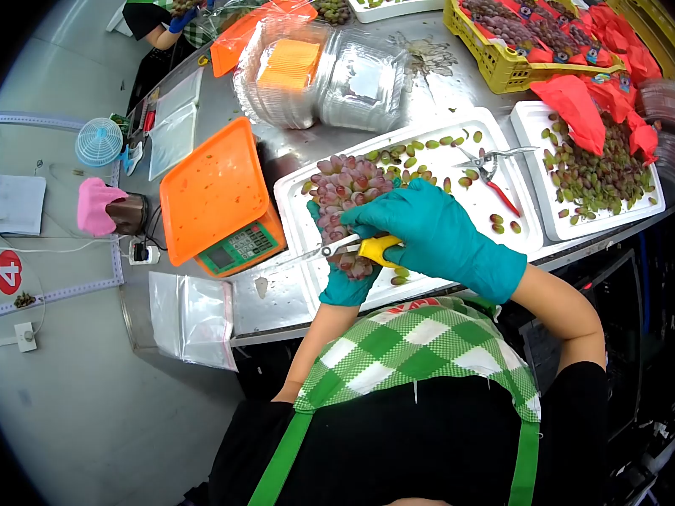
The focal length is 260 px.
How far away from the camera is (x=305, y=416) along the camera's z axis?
0.170 metres

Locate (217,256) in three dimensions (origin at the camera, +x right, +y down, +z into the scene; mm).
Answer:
(-273, 6, 544)

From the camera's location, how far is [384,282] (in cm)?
48.1

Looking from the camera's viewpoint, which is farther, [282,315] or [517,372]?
[282,315]

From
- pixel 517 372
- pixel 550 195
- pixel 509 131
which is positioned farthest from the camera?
pixel 509 131

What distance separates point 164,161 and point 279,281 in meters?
0.629

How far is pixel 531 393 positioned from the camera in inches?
5.40

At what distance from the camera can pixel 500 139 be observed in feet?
1.286

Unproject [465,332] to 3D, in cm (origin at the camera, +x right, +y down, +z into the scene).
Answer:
(10.4, 6.5, 18.5)

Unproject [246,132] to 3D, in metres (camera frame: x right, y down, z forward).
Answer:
(-0.186, -0.240, 0.459)

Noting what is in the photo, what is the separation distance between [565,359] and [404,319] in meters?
0.196

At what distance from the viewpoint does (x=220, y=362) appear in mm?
611

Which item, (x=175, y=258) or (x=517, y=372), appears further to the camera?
(x=175, y=258)

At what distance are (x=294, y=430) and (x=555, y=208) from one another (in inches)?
21.52

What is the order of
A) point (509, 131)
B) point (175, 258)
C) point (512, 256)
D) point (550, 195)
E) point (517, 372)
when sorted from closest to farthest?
1. point (517, 372)
2. point (512, 256)
3. point (550, 195)
4. point (509, 131)
5. point (175, 258)

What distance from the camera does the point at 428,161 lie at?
0.457 meters

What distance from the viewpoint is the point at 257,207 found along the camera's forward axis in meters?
0.450

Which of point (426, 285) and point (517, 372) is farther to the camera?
point (426, 285)

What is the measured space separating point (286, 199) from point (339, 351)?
370 mm

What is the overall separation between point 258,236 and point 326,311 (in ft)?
0.837

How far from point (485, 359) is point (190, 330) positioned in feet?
2.405

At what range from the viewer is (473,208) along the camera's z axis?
0.436 metres

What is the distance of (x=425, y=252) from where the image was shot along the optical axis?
0.197 metres
